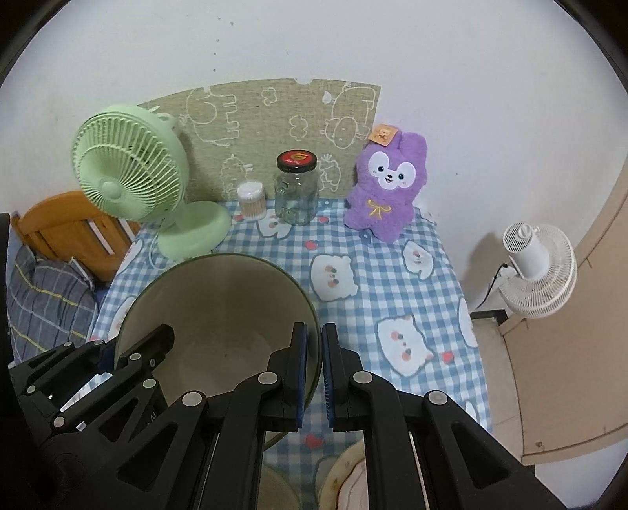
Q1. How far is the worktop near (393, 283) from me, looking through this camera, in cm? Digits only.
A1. 41.3

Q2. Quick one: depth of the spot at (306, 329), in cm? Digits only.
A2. 11.8

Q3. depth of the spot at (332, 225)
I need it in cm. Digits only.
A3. 49.1

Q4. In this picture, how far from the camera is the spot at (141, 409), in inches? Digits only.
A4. 2.5

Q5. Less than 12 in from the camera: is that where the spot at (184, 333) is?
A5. yes

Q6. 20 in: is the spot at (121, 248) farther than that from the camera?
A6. yes

